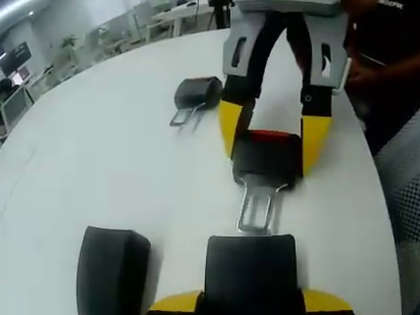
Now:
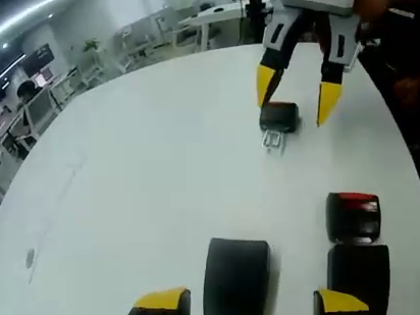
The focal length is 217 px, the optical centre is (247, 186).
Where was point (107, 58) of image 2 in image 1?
[83, 55]
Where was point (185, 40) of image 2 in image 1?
[158, 35]
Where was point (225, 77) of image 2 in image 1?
[166, 63]
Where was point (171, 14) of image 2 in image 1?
[147, 10]
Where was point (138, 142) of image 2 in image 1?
[72, 132]
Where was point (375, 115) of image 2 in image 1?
hidden
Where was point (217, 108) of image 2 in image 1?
[146, 92]
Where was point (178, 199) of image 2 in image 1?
[87, 185]
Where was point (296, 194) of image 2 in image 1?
[197, 175]
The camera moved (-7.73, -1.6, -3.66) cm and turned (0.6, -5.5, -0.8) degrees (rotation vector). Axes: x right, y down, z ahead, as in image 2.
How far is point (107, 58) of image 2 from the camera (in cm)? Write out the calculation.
Same point in image 1: (83, 55)
Lens distortion: too large to triangulate
Depth by eye ≈ 234.7 cm
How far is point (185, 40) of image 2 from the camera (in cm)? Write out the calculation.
Same point in image 1: (158, 35)
Lens distortion: too large to triangulate
Depth by eye ≈ 189.2 cm
